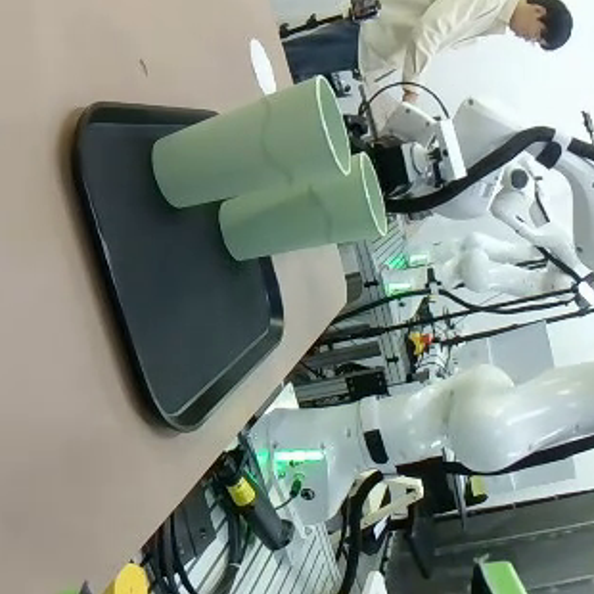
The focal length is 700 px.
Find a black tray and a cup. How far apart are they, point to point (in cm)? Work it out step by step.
Black tray: at (200, 313), depth ≈ 62.6 cm
Cup: at (286, 140), depth ≈ 52.0 cm
Difference in the image plane ≈ 15.1 cm
Depth difference = 62.6 − 52.0 = 10.6 cm
Distance = √(difference in the image plane² + depth difference²) = √(15.1² + 10.6²) = 18.4 cm
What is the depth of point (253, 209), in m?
0.66
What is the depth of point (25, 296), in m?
0.39
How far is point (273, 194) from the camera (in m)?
0.66
